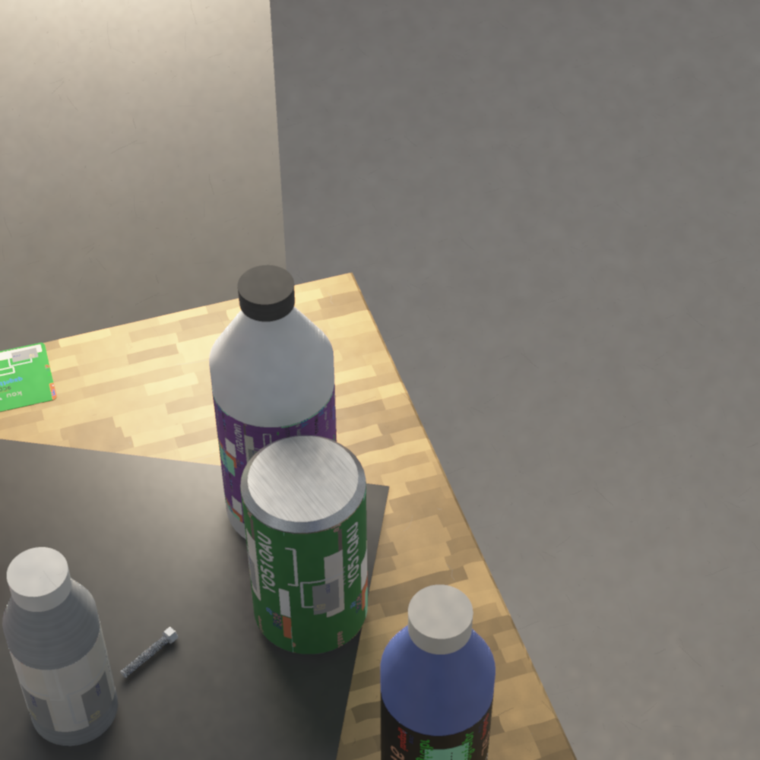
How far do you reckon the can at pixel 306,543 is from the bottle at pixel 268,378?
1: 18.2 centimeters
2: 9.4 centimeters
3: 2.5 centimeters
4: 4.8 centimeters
2
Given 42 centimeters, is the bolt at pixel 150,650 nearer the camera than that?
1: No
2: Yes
1
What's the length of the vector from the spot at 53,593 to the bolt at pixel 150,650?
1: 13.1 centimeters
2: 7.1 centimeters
1
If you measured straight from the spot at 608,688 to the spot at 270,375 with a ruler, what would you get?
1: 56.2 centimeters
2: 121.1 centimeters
2
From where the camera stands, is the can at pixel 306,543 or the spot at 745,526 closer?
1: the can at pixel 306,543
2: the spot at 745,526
1
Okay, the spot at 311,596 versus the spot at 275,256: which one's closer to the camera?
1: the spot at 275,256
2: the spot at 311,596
2
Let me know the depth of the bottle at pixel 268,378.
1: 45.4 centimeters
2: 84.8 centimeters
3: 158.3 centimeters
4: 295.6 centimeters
2
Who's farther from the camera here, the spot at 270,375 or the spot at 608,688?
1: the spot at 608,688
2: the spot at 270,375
1
